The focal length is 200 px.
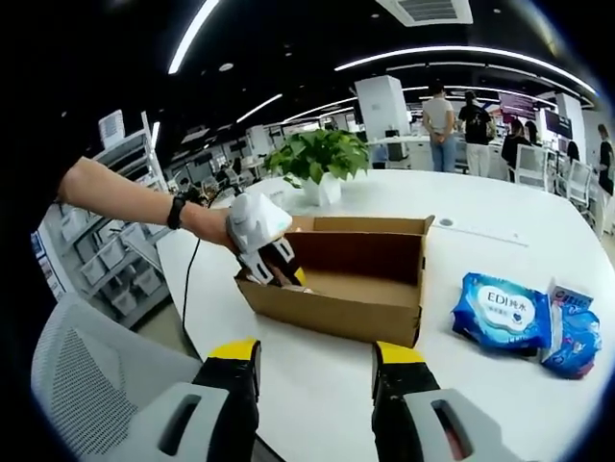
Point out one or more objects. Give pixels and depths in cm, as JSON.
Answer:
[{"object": "box", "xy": [336, 304], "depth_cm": 24.2}, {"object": "table", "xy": [317, 413], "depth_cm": 18.9}, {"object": "black wristband", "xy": [173, 213], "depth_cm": 26.6}, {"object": "green potted plant", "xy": [317, 159], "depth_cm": 64.3}]

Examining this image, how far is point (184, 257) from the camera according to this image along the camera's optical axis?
724 millimetres

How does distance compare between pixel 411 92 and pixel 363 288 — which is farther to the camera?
pixel 411 92

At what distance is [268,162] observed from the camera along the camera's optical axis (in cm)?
68.0

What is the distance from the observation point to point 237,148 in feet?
18.059

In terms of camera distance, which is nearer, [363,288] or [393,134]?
[363,288]

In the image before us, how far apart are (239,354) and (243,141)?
6.780 meters

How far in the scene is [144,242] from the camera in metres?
0.927

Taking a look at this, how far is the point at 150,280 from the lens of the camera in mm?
1697

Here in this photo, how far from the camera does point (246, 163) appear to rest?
5086 mm

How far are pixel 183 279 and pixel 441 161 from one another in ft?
9.525

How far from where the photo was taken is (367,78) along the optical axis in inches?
153.44

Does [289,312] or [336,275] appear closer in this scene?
[289,312]

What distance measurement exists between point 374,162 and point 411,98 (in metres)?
3.354

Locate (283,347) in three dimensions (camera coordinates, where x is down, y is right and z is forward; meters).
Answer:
(0.157, -0.050, 0.290)

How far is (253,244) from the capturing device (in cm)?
25.6

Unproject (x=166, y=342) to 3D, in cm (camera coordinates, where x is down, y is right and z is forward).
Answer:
(86.2, -136.6, 134.7)

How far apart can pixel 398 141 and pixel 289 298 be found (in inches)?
140.18
